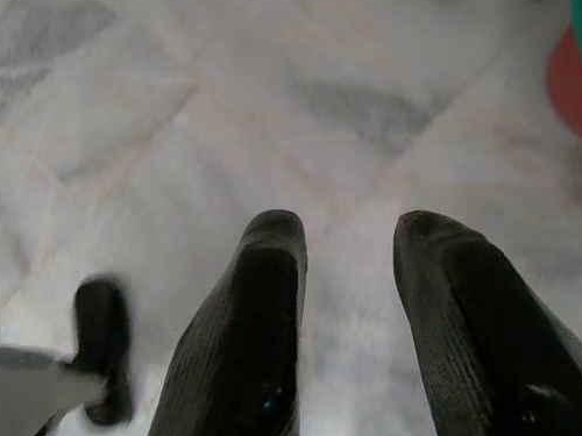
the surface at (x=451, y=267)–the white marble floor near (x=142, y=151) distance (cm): 66
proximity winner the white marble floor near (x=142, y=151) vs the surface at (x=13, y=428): surface at (x=13, y=428)
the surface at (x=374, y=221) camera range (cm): 65
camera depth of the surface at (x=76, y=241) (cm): 67
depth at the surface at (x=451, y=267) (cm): 7
